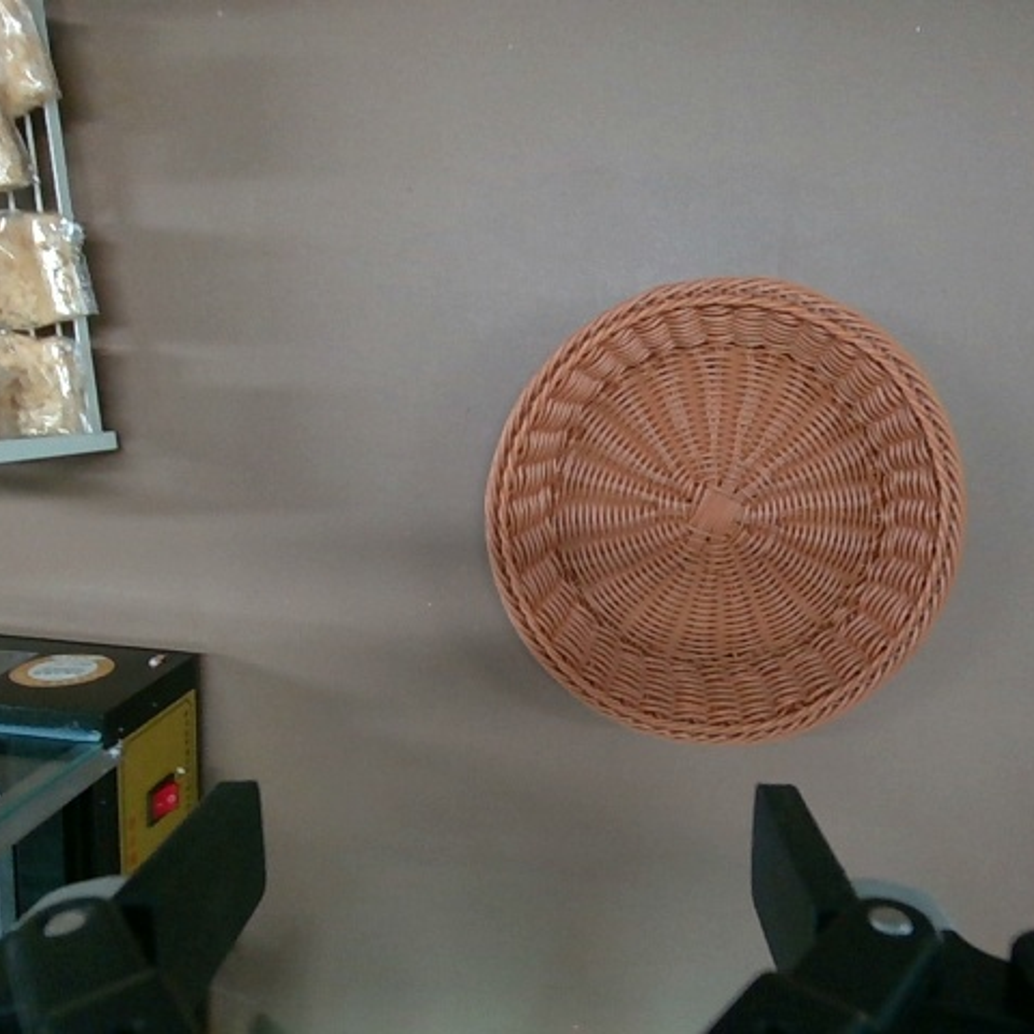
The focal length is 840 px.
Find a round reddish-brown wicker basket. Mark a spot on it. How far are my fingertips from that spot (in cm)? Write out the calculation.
Where the fingertips would meet: at (514, 796), depth ≈ 16.3 cm
Round reddish-brown wicker basket: at (727, 494), depth ≈ 56.0 cm
Forward = object depth - fingertip depth = 56.0 - 16.3 = 39.7 cm
Right of the fingertips ≈ 11.3 cm
Down from the fingertips ≈ -7.5 cm
Straight-line distance = sqrt(forward^2 + right^2 + down^2) = sqrt(39.7^2 + 11.3^2 + (-7.5)^2) = 42.0 cm
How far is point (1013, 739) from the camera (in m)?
0.59
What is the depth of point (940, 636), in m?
0.58
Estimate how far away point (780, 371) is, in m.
0.54
